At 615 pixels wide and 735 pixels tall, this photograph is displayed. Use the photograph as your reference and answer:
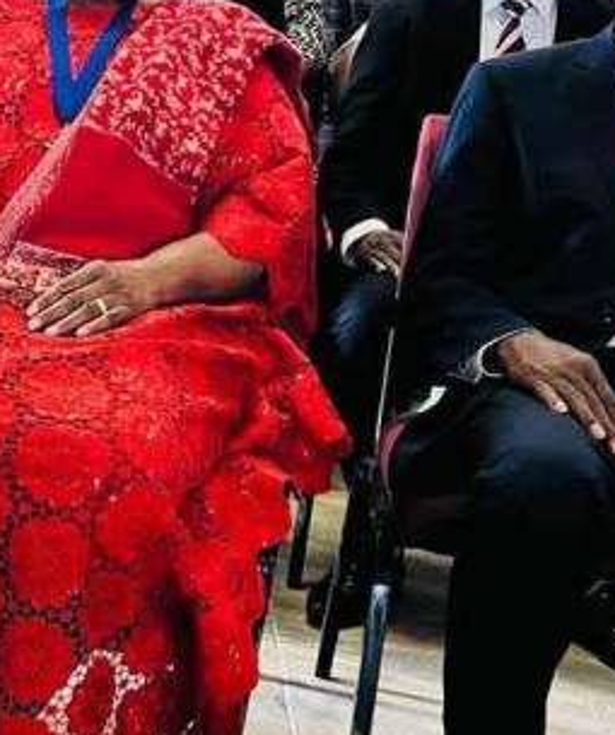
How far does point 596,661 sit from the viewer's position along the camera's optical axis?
9.20 feet

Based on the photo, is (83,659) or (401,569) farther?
(401,569)

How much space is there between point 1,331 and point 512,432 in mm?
672

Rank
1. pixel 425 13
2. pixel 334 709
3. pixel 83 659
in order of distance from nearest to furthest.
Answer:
pixel 83 659 → pixel 334 709 → pixel 425 13

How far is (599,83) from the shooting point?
208 cm

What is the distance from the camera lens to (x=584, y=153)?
2.02 meters

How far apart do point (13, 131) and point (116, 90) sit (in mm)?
164

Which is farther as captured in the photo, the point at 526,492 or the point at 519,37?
the point at 519,37

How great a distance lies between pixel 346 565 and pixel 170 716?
0.67m

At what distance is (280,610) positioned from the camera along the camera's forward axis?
2.81m

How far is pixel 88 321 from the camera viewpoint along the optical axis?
1872 mm

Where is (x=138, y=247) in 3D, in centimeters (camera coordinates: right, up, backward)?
(-24, 17, -202)

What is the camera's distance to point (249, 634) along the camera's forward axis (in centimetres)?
174

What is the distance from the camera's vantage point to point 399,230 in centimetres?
278

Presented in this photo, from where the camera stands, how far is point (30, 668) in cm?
164

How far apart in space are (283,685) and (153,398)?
0.87m

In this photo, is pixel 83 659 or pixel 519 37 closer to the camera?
pixel 83 659

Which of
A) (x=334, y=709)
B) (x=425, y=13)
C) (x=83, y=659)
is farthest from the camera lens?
(x=425, y=13)

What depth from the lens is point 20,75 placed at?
2.07 metres

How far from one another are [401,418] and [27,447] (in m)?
0.64

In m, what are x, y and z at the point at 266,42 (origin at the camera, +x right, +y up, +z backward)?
(-0.06, 0.49, -2.13)

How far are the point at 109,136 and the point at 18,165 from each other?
15 cm

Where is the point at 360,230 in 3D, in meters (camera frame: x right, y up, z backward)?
(0.10, 0.25, -2.55)
